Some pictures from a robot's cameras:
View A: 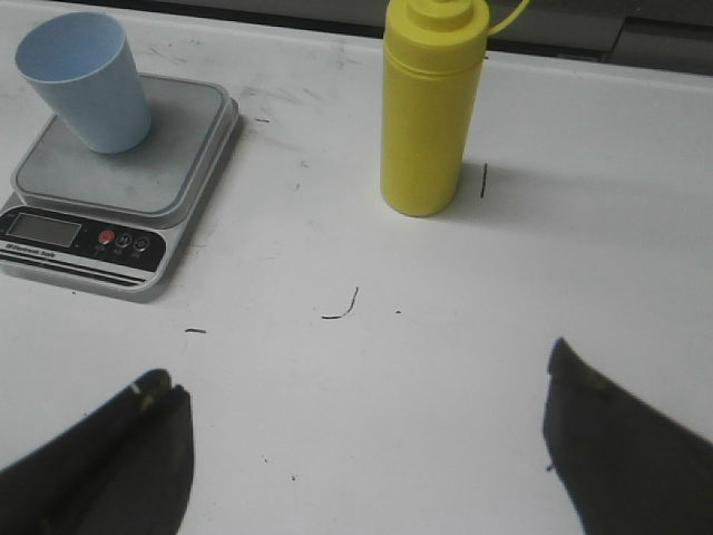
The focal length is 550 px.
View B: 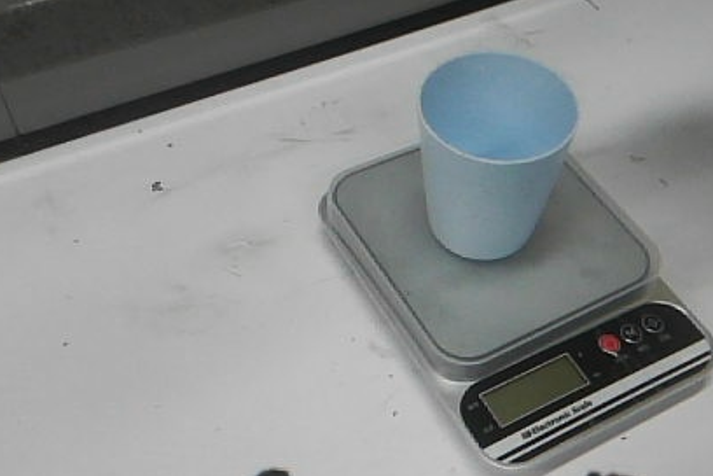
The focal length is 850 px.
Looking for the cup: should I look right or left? right
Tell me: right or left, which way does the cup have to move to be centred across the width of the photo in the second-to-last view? right
